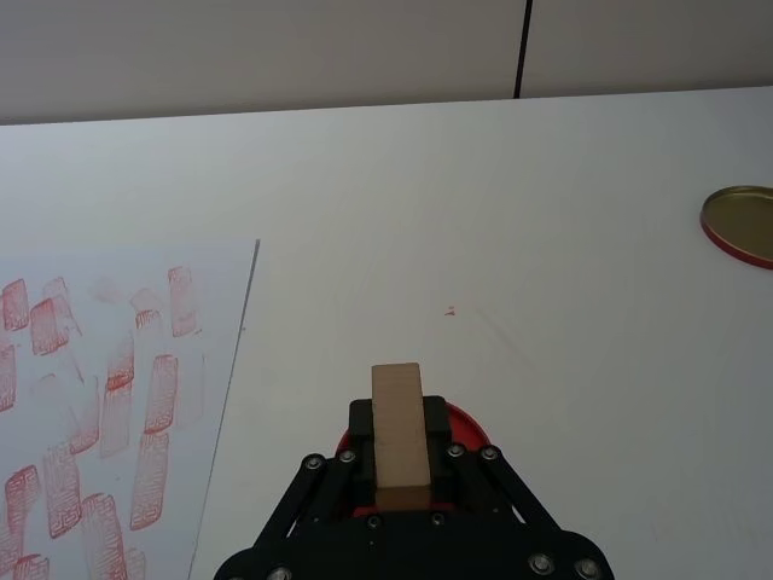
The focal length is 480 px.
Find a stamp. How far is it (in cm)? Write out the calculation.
Location: (399, 418)
Edges: (374, 438), (426, 435)
Apparent size = √((426 - 374)² + (438 - 435)²) = 52 px
Actual size ≈ 1.7 cm
Depth = focal length × actual size / apparent size = 480 × 1.7 / 52 = 15.7 cm
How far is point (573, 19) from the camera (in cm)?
31.7
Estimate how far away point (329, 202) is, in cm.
29.6
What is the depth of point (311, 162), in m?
0.321
